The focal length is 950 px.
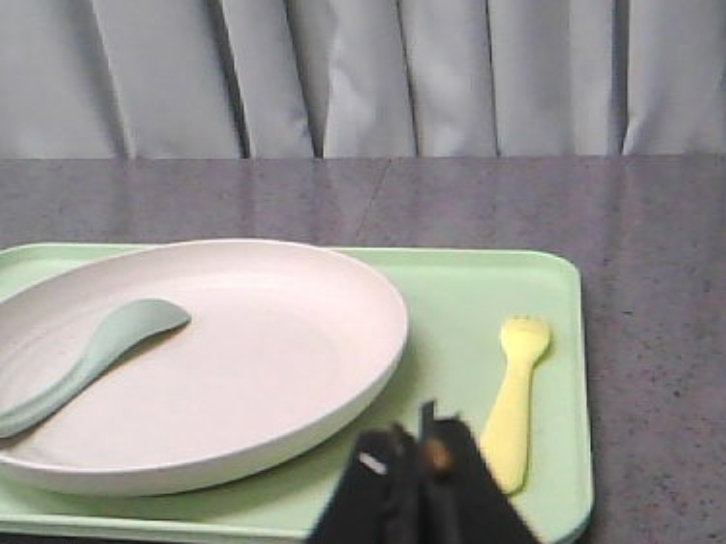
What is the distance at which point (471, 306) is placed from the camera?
0.55 meters

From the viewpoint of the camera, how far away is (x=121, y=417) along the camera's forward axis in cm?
45.8

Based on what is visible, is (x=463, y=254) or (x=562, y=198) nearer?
(x=463, y=254)

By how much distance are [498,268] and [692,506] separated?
0.23 m

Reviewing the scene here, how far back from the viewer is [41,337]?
0.52 meters

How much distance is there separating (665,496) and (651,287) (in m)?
0.20

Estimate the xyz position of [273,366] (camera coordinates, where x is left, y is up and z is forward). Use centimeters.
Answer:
(4.6, -4.9, 49.4)

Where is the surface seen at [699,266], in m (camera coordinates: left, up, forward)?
(-0.207, 0.004, 0.581)

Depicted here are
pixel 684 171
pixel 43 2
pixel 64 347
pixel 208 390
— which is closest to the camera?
pixel 208 390

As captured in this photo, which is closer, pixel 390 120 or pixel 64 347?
pixel 64 347

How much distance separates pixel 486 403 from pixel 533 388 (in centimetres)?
2.6

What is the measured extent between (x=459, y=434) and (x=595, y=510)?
0.965 feet

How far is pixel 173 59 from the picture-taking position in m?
0.81

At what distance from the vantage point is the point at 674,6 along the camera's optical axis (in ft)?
2.40

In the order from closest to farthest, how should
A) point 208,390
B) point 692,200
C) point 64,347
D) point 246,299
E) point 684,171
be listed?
point 208,390 < point 64,347 < point 246,299 < point 692,200 < point 684,171

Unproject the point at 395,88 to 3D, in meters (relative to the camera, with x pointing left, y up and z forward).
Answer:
(-0.028, 0.156, 0.802)

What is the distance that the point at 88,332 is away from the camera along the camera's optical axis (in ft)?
1.76

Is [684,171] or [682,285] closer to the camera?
[682,285]

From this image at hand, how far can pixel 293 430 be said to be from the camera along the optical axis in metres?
0.39

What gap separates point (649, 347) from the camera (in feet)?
1.62

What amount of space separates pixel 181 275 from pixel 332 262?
93mm

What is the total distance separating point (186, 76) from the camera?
32.11 inches

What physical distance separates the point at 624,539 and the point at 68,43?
65.2cm
